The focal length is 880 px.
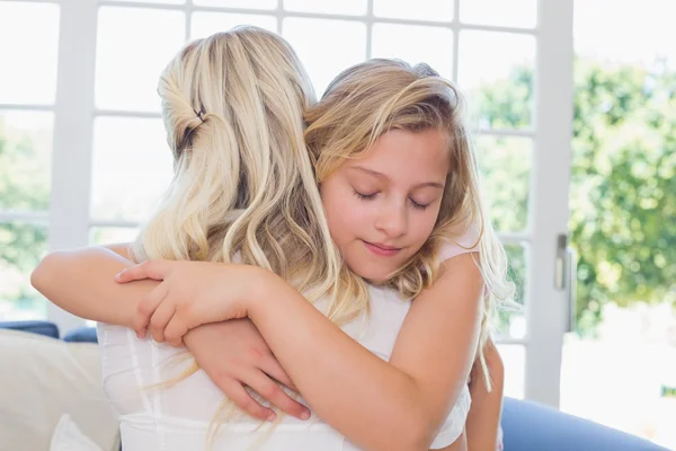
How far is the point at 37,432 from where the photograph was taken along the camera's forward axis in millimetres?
1765

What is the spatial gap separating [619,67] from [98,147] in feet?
21.1

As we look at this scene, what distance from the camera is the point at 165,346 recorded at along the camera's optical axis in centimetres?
118

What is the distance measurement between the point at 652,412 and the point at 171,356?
598 centimetres

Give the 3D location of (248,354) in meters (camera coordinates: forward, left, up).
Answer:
(1.14, 0.12, -0.17)

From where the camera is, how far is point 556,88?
2.90 metres

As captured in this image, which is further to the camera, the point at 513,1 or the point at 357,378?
the point at 513,1

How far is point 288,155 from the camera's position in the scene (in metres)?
1.23

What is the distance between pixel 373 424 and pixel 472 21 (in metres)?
2.12

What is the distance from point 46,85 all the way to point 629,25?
6.24 metres

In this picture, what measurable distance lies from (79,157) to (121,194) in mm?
176

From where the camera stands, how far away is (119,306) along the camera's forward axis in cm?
116

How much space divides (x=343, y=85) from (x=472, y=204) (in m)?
0.27

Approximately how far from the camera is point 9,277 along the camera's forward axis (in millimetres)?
2928

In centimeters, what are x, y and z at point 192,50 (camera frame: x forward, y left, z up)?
(130, 22, 26)

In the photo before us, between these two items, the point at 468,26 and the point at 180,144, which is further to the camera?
the point at 468,26

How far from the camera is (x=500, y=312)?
3.17 m

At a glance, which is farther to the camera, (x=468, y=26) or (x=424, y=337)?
(x=468, y=26)

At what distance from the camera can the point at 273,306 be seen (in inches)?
42.2

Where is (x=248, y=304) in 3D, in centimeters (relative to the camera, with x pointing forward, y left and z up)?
(108, 11, -10)

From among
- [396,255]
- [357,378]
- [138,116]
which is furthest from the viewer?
[138,116]

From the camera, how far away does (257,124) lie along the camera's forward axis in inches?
47.8

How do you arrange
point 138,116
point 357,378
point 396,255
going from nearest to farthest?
1. point 357,378
2. point 396,255
3. point 138,116
